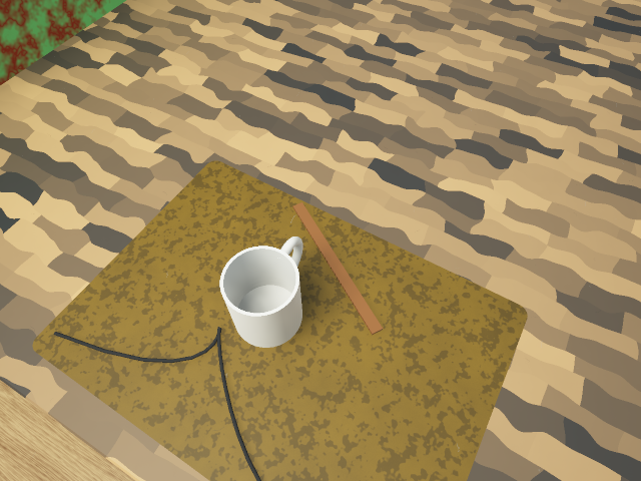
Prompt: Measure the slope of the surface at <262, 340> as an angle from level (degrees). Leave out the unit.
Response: 90

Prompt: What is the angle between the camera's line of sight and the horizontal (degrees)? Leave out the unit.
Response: 57

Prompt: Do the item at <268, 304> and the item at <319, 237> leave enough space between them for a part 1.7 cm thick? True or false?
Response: true

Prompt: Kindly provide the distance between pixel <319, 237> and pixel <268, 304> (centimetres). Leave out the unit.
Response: 10.2

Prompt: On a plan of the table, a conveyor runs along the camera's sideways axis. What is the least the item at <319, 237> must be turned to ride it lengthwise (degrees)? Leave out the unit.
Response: 62

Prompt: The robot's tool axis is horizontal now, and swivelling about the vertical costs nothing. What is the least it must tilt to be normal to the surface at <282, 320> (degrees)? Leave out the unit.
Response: 0

